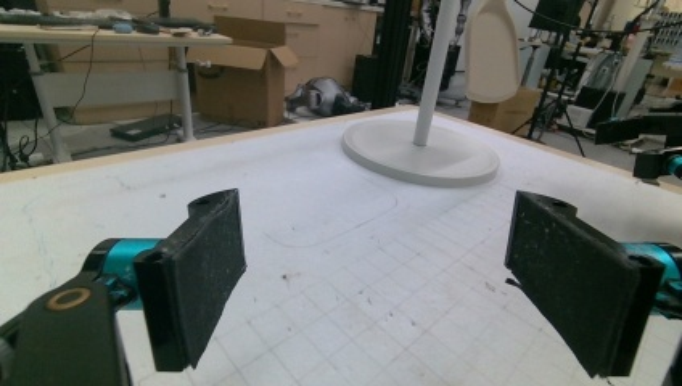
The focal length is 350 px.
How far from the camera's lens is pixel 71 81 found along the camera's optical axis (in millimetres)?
1515

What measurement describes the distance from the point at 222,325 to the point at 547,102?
3442 mm

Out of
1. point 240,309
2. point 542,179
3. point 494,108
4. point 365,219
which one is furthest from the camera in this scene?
point 494,108

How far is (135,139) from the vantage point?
199.3cm

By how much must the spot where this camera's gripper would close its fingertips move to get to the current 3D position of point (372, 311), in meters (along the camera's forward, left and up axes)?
(0.105, -0.010, -0.068)

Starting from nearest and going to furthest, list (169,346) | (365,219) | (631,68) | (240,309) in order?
(169,346), (240,309), (365,219), (631,68)

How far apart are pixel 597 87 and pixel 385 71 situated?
8.730 ft

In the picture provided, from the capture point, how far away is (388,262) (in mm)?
260

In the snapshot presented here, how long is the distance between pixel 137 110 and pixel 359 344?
2.47m

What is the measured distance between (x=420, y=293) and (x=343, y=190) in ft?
0.49

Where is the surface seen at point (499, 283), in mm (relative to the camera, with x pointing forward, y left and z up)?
(252, -116, -67)

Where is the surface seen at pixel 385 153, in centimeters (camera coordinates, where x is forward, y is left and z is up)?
(42.7, -5.6, 4.6)

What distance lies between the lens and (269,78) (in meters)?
2.17

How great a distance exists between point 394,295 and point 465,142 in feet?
1.11

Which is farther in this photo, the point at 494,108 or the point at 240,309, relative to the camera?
the point at 494,108

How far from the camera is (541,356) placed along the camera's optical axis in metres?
0.20

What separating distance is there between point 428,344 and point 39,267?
24.8 centimetres

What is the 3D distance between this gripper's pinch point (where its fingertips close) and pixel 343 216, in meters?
0.20

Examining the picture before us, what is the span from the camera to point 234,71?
2171 millimetres

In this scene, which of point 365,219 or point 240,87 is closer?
point 365,219

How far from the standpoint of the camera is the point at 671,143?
1.041ft

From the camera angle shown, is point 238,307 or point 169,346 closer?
point 169,346

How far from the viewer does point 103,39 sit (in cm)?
120.5

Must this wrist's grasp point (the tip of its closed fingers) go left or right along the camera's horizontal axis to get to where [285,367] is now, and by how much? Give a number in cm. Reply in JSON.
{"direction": "left", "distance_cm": 3.8}

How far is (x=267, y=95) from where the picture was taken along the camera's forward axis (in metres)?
2.22

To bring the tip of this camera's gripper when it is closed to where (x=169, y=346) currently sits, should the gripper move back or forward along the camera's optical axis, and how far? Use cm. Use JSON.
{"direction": "back", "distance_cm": 4.6}

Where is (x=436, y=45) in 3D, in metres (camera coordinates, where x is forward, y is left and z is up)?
(0.409, -0.115, 0.172)
